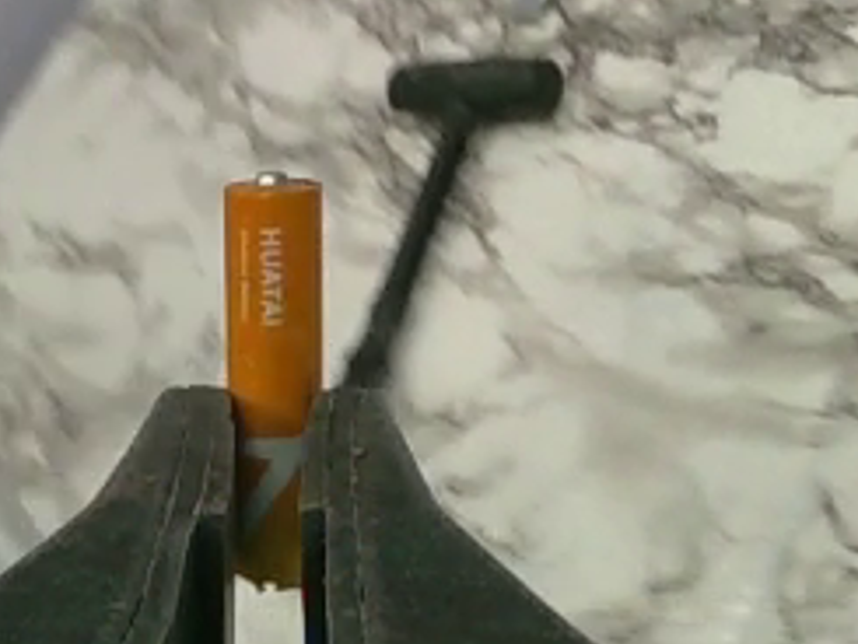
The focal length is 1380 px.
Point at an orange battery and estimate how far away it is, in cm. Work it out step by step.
Position in the image: (271, 215)
Edge pixels: (273, 173), (273, 582)
Size in the image = 582 - 173 = 409 px
True size ≈ 4.2 cm
Distance = focal length × true size / size in the image = 1380 × 4.2 / 409 = 14.2 cm
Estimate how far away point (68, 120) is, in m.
0.736
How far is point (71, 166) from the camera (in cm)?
71.1
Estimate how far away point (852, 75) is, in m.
0.455
